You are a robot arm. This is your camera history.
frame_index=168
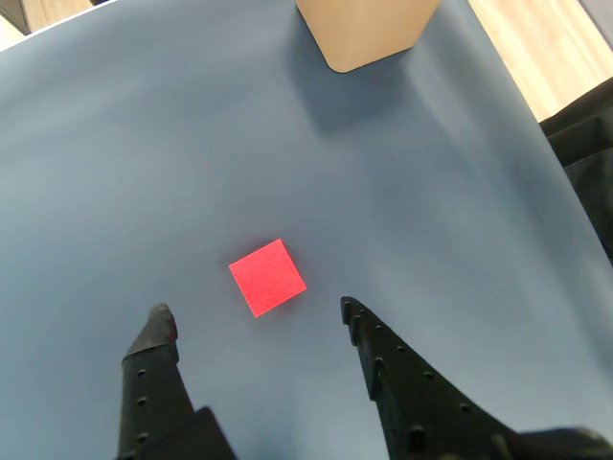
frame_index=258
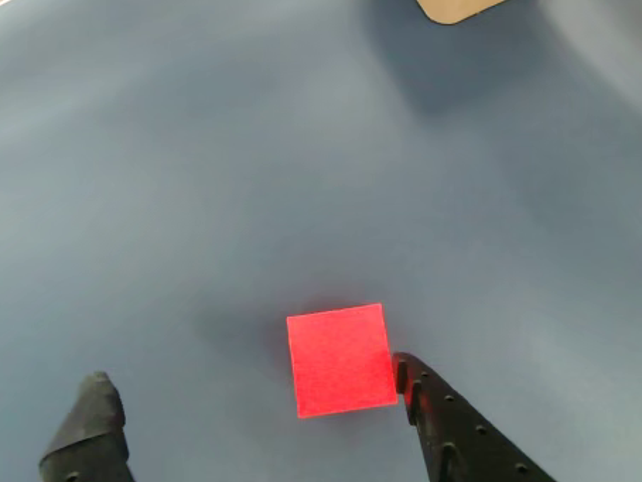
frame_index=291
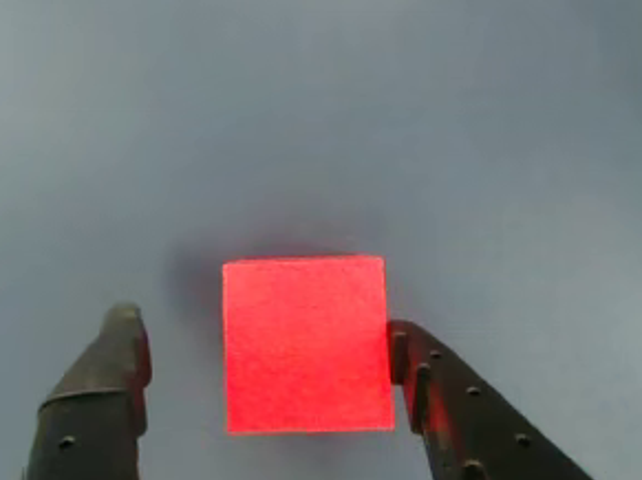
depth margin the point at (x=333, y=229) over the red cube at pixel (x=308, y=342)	1.5 inches
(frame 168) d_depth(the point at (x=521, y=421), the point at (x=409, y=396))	5.6 inches
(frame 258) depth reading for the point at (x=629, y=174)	8.1 inches
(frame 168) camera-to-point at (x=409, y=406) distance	3.1 inches
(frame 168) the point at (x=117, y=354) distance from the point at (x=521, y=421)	10.5 inches
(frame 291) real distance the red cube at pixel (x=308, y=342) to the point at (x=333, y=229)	1.8 inches
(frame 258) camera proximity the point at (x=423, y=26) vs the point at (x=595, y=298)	the point at (x=595, y=298)
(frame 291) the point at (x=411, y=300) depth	7.6 inches
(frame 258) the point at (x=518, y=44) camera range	8.9 inches
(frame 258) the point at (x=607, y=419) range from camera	7.1 inches
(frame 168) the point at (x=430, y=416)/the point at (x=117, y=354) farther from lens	the point at (x=117, y=354)
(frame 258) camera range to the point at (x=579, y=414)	7.2 inches
